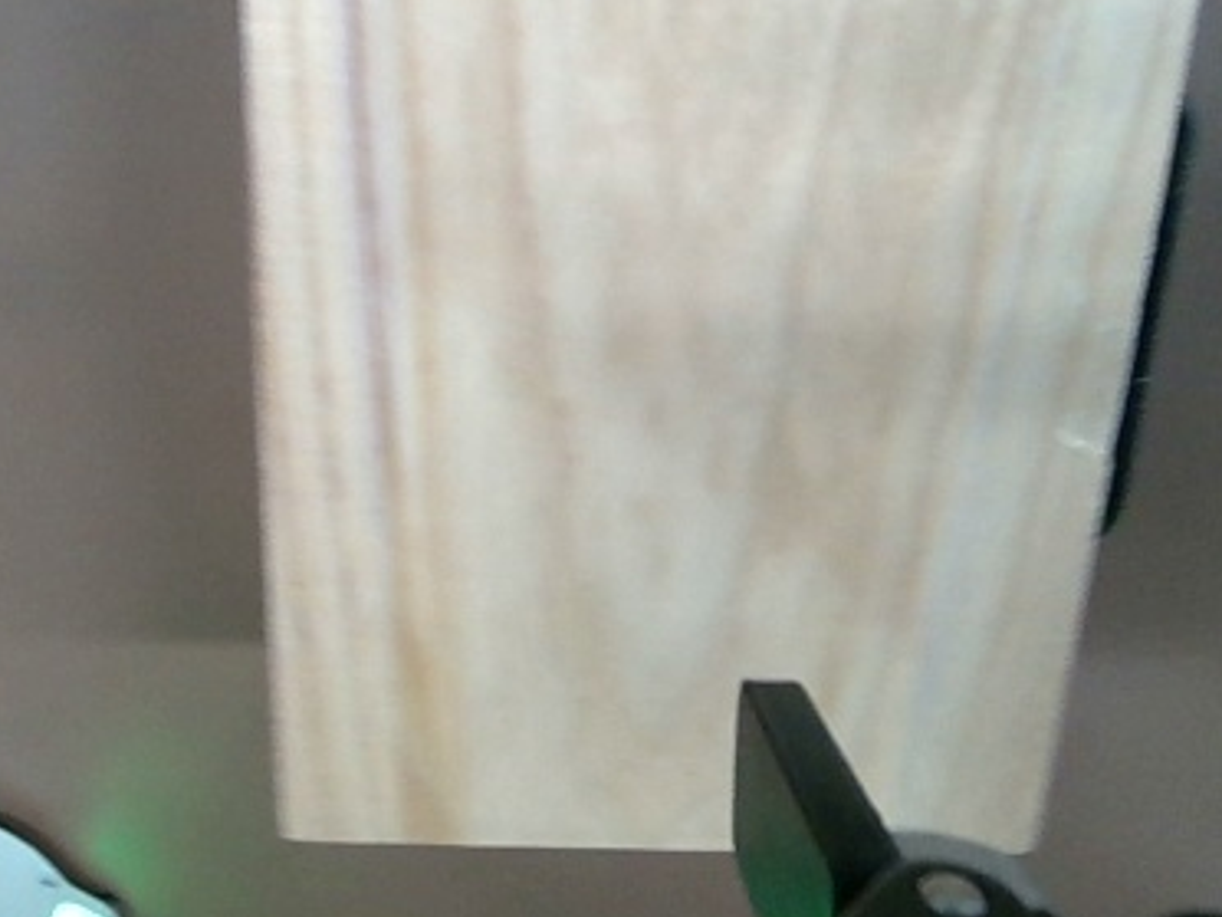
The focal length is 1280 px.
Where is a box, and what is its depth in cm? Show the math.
Position in the image: (698, 294)
Edge pixels: (254, 315), (1151, 315)
Span in pixels = 1151 - 254 = 897 px
Physical span ≈ 26.3 cm
Depth = focal length × physical span / span in pixels = 1280 × 26.3 / 897 = 37.5 cm
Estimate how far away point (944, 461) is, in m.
0.385
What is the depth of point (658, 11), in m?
0.344
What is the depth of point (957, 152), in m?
0.355
